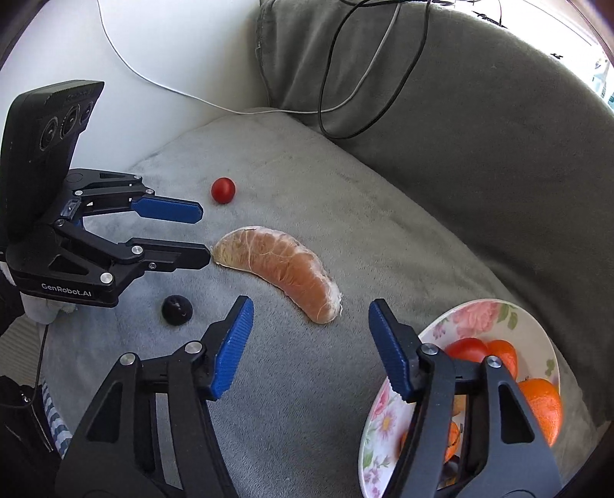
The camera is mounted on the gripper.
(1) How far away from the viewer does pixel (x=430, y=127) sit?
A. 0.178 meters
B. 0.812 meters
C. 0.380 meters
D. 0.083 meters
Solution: A
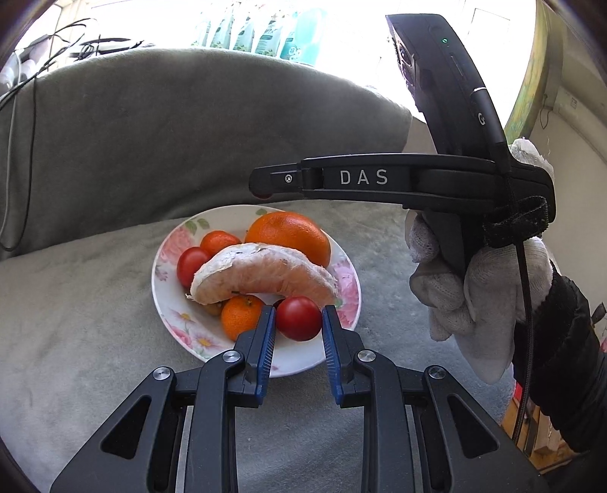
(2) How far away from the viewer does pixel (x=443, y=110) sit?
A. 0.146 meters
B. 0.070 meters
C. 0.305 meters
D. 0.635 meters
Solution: B
